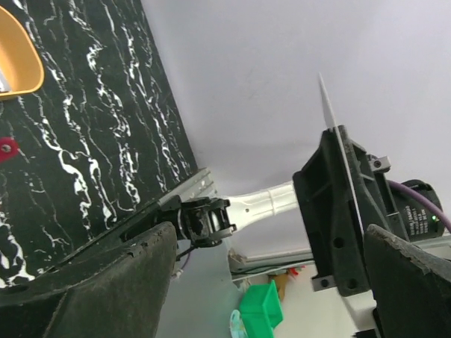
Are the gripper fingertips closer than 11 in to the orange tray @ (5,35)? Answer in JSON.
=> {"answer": false}
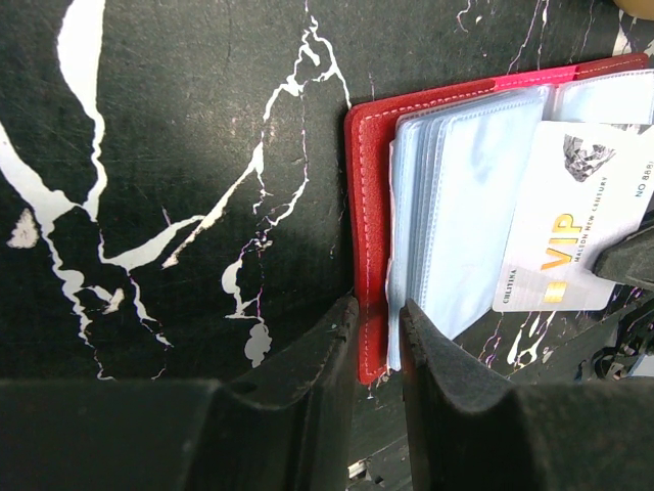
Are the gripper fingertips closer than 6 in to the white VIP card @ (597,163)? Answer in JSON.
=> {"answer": true}
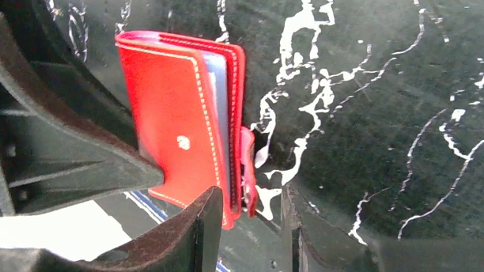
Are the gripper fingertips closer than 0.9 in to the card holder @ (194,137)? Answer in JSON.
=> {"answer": false}
